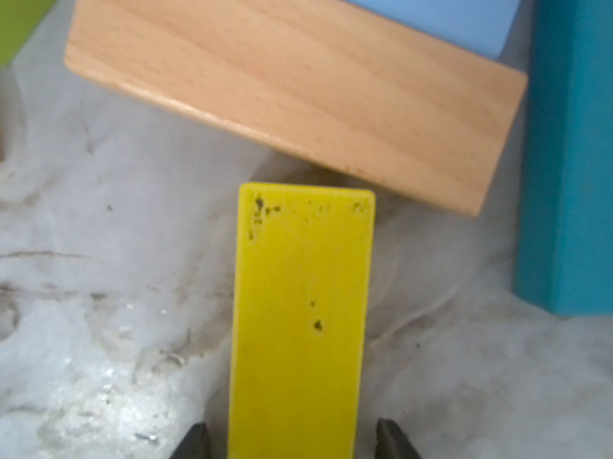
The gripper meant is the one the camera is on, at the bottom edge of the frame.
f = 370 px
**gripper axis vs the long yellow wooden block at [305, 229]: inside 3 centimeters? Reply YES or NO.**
NO

